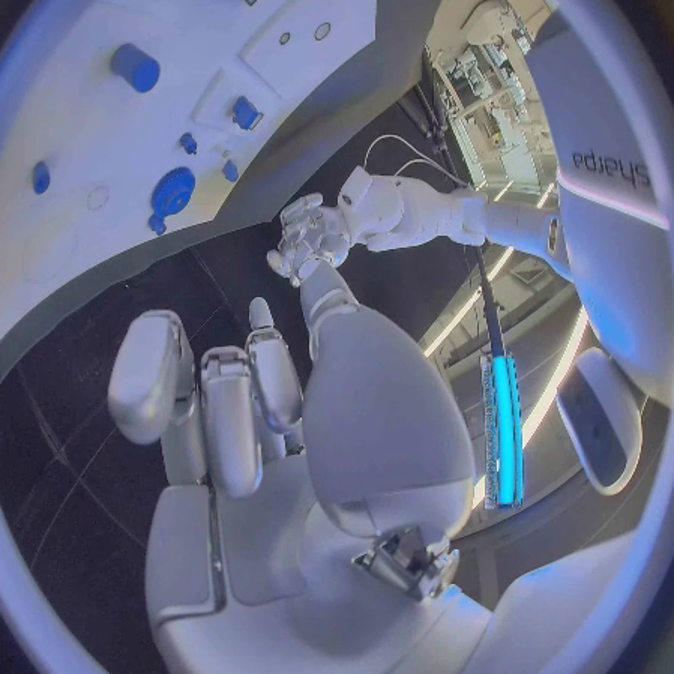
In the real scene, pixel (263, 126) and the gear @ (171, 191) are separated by 150 mm, point to point.
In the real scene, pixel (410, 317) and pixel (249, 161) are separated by 1220 mm, point to point.
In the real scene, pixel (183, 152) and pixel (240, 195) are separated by 241 mm, point to point.
